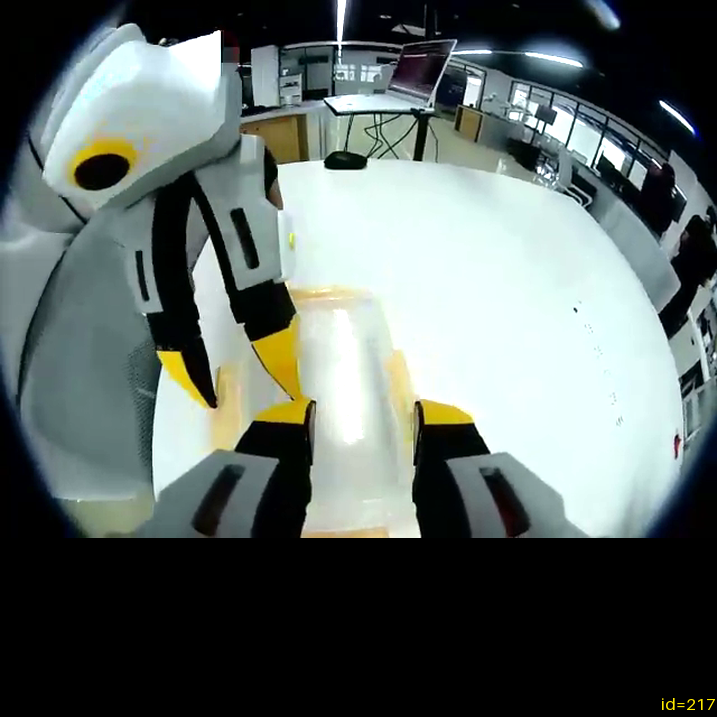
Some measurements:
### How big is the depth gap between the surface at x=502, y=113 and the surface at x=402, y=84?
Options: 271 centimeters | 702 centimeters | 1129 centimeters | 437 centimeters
271 centimeters

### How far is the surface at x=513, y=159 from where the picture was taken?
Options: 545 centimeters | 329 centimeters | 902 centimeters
329 centimeters

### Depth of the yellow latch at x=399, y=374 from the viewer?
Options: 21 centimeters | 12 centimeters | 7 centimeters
21 centimeters

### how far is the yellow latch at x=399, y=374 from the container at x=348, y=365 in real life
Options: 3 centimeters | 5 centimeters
5 centimeters

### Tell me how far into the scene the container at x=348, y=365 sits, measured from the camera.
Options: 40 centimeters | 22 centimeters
22 centimeters

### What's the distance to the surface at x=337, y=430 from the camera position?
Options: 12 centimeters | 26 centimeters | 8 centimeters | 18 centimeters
18 centimeters

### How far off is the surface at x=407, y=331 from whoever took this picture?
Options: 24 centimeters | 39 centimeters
24 centimeters

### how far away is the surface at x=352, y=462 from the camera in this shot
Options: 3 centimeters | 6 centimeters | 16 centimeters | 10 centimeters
16 centimeters

